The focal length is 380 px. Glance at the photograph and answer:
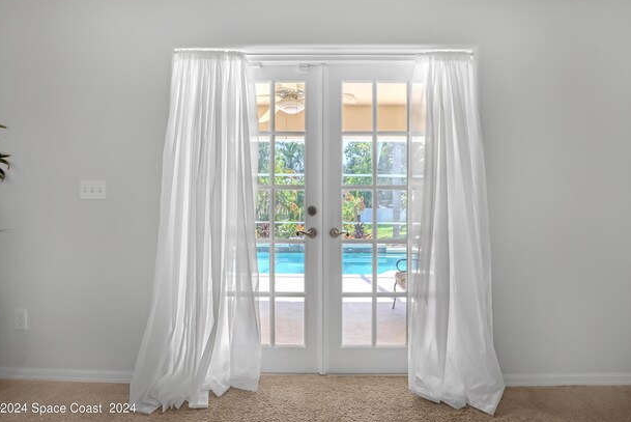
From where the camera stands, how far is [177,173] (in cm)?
232

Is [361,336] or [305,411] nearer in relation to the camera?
[305,411]

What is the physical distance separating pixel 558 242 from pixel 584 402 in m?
0.94

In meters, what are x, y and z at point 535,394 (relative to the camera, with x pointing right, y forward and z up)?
(1.34, 2.30, -1.11)

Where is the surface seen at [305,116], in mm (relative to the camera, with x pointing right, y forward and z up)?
(-67, 2489, 619)

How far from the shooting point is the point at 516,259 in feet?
7.91

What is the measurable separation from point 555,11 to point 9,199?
3711 millimetres

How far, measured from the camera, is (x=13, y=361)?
2504 mm

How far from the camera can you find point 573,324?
241cm

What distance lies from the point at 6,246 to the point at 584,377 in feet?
12.5

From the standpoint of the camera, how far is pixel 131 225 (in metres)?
2.47

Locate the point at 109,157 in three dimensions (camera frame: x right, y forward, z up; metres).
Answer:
(-1.33, 2.46, 0.35)

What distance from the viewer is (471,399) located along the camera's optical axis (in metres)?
2.17

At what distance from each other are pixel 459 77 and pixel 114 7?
2226mm

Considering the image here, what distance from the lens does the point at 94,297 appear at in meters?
2.49

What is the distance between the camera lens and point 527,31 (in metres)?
2.38

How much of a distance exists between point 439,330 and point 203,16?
8.00 ft

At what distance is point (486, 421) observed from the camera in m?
2.04

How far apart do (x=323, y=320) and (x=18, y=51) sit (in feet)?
8.69
